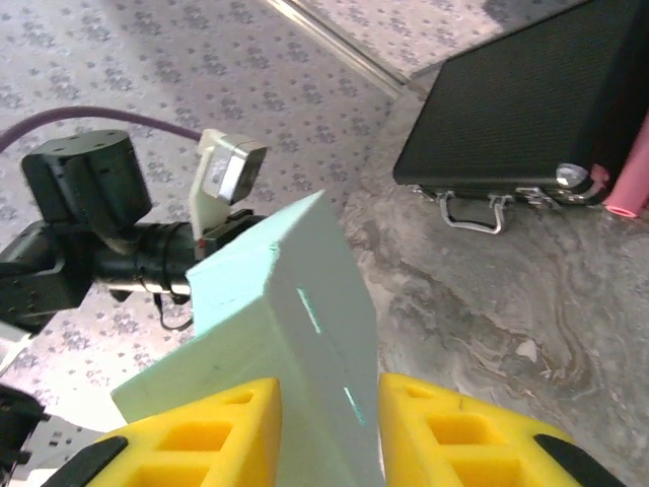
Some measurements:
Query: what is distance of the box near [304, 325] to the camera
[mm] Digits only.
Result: 121
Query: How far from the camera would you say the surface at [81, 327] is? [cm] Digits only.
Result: 70.4
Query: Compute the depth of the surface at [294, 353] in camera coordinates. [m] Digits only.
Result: 0.099
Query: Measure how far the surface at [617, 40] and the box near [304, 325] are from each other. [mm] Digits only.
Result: 384
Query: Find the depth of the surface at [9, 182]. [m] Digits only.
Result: 0.662
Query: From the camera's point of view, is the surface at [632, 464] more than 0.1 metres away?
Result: Yes.
